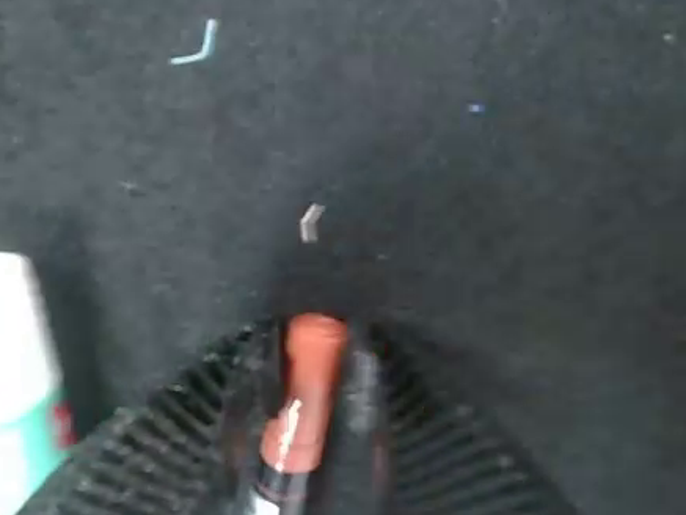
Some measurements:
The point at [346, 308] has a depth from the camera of 12.4 cm.
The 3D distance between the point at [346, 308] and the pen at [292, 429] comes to 2.3 cm.
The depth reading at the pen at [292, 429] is 12.5 cm.
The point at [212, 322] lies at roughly 12.5 cm from the camera.
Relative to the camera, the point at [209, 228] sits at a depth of 11.9 cm.
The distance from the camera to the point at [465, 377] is 12.7 cm.
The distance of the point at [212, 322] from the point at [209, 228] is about 1.8 cm.
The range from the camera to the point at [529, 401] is 12.7 cm.
